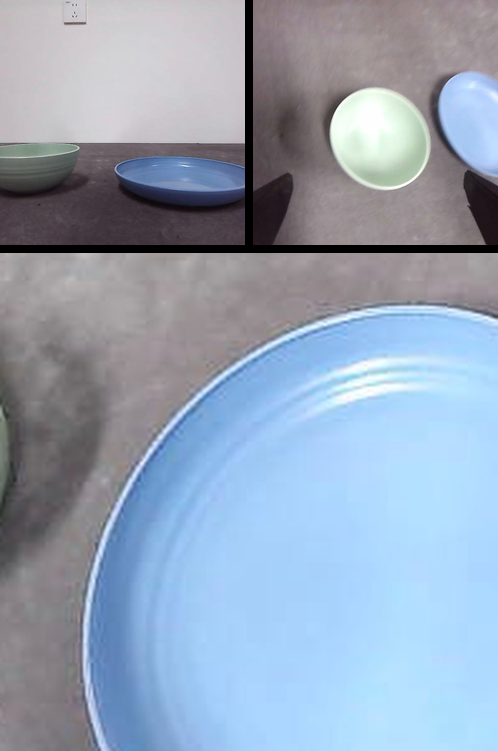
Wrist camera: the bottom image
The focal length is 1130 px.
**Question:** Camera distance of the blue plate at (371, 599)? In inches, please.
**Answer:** 14.9

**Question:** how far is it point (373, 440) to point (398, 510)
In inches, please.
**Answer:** 1.1

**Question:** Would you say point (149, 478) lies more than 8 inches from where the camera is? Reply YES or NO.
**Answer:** YES

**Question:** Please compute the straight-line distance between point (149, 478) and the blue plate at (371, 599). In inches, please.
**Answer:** 3.7

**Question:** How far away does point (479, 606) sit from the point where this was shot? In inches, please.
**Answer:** 14.3

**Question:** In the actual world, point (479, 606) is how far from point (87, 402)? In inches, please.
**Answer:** 8.0

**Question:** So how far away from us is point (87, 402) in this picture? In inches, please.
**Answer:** 19.1

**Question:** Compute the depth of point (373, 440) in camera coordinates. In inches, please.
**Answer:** 15.9

